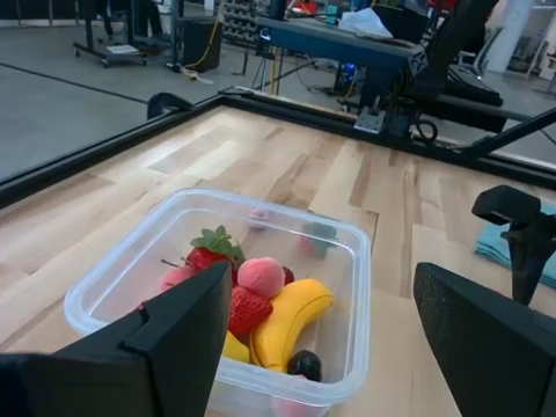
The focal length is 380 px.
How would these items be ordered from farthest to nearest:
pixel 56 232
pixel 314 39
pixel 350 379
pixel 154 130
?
pixel 314 39 > pixel 154 130 > pixel 56 232 > pixel 350 379

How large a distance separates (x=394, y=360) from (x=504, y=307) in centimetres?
24.8

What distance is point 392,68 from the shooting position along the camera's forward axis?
3.208 ft

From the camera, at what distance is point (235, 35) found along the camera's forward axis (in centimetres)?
485.7

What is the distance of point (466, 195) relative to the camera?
60.3 centimetres

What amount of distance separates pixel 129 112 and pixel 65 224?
288.8cm

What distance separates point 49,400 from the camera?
38mm

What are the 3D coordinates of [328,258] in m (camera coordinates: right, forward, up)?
(0.052, 0.380, -0.051)

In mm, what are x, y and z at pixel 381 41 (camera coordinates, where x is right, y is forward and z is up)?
(303, 1085, 489)

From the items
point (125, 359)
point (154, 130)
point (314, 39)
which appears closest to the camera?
point (125, 359)

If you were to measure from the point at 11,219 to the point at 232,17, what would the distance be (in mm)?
5004

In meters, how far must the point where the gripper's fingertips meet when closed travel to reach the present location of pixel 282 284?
0.206

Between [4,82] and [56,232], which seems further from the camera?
[4,82]

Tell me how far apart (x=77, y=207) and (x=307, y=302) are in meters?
0.274

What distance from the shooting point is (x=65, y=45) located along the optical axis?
4467 millimetres

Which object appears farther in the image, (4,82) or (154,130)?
(4,82)

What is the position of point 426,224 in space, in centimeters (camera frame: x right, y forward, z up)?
(20.3, 50.2, -2.1)

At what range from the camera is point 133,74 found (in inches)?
152.84

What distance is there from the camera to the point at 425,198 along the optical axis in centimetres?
56.9

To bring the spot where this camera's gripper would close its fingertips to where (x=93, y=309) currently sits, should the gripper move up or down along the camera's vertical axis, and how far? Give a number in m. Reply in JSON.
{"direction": "down", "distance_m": 0.043}

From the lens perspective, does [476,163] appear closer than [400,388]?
No

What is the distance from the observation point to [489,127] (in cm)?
92.8

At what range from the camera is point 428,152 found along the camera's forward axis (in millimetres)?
748

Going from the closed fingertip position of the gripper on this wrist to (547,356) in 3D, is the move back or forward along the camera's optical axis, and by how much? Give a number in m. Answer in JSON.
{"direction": "back", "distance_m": 0.051}

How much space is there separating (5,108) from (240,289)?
324.0 centimetres

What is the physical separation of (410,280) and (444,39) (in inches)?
17.77

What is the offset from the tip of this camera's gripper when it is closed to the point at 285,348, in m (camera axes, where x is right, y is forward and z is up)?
(-0.008, 0.169, -0.084)
